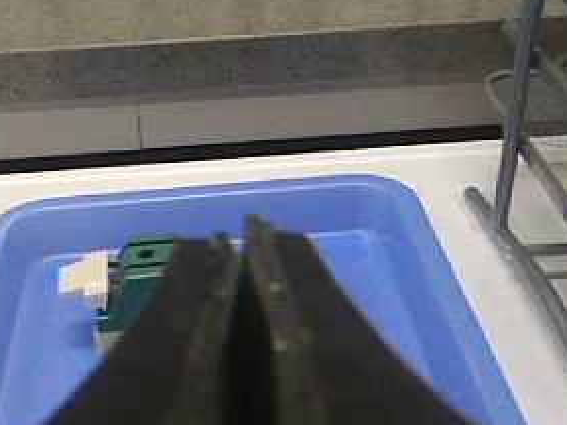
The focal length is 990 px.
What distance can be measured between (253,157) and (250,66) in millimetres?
75

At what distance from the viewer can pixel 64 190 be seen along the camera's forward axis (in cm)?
70.5

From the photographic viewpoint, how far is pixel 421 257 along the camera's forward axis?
1.846ft

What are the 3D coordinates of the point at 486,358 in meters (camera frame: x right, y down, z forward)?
(0.094, 0.067, 0.484)

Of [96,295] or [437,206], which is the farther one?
[437,206]

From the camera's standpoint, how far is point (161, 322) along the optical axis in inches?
3.94

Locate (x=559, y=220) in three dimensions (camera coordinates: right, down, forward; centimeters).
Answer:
(17.1, 0.4, 63.6)

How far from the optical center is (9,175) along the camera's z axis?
724 millimetres

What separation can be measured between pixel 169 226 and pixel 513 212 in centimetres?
21.7

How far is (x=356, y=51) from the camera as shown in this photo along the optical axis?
0.703m

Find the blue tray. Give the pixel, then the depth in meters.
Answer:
(399, 257), 0.592 meters

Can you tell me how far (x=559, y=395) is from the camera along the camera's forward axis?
0.513 m

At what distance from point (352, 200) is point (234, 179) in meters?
0.110

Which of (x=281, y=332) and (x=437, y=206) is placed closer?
(x=281, y=332)

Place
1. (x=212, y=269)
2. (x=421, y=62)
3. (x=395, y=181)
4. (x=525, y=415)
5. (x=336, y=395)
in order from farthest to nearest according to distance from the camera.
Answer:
(x=421, y=62) → (x=395, y=181) → (x=525, y=415) → (x=212, y=269) → (x=336, y=395)

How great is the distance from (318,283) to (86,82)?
0.619 m

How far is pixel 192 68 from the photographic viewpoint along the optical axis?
701mm

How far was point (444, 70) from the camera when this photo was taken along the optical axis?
717mm
